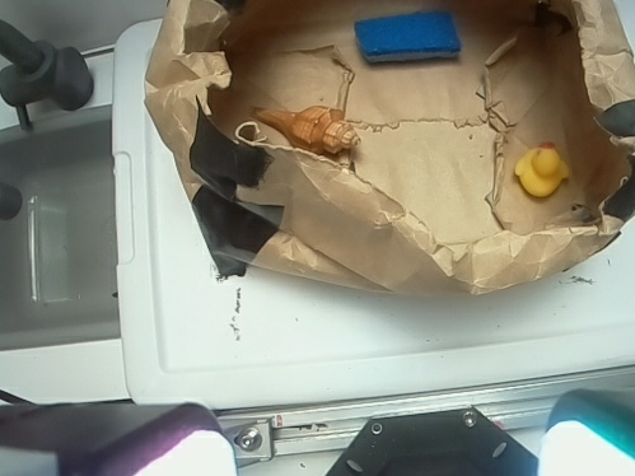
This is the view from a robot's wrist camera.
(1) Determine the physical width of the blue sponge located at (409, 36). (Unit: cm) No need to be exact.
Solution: I'd say 3 cm.
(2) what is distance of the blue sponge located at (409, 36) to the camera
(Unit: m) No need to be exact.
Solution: Its depth is about 0.28 m.
